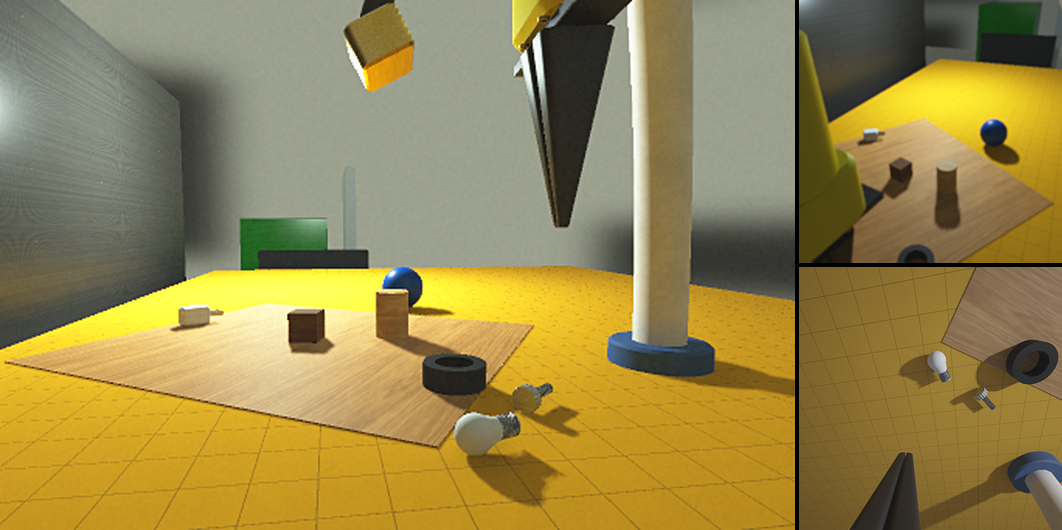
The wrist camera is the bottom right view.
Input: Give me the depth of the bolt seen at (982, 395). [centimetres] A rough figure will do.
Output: about 21 centimetres
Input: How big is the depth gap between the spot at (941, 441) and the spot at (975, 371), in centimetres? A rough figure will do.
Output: about 6 centimetres
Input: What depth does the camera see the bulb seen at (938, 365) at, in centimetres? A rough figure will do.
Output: about 19 centimetres
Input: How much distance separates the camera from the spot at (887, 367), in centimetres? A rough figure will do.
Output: about 21 centimetres
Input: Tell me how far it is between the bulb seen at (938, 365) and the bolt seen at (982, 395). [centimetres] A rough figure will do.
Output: about 7 centimetres
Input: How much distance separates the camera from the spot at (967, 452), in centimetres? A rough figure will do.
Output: about 28 centimetres
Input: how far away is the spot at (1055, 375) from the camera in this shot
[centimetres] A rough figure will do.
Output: about 22 centimetres
